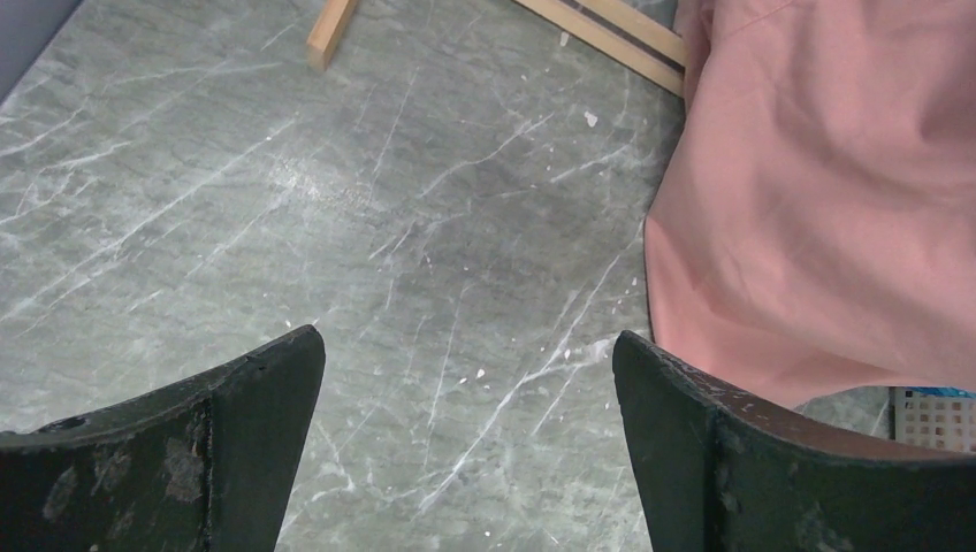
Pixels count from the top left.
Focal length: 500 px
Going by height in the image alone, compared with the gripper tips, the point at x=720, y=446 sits lower.
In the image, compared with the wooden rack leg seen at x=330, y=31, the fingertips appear lower.
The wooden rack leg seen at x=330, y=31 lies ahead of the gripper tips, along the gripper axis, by 0.24 metres.
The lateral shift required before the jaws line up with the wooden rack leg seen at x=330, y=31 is 0.10 metres to the left.
